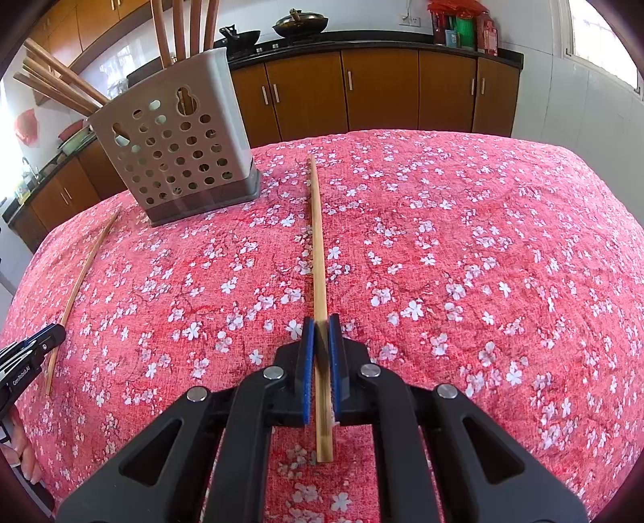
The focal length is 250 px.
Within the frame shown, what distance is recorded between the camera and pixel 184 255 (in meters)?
0.178

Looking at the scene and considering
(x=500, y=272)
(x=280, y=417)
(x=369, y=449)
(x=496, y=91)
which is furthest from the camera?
(x=496, y=91)

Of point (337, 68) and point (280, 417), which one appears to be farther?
point (337, 68)

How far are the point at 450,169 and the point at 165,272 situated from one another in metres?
0.280

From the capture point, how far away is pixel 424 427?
61 millimetres

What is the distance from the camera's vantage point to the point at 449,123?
1.164 m

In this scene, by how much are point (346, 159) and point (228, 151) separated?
12.4 centimetres

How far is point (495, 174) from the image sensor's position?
212 mm

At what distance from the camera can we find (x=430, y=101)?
42.18 inches

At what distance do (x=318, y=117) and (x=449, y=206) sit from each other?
1.217 m

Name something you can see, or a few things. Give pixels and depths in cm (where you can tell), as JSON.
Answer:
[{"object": "grey perforated utensil holder", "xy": [176, 141], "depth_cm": 15.9}, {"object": "window", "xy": [604, 36]}, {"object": "red floral cloth", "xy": [483, 262], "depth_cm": 13.9}]

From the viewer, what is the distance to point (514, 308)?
112mm

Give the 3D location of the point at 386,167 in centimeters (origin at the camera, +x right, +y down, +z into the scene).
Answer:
(6.4, -9.2, 22.7)

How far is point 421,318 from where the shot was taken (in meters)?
0.123

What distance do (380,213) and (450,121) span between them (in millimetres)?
1444

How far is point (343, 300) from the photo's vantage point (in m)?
0.137

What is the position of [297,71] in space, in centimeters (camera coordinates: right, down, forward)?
(-11.9, -93.1, 95.3)

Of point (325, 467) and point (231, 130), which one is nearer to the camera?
point (325, 467)
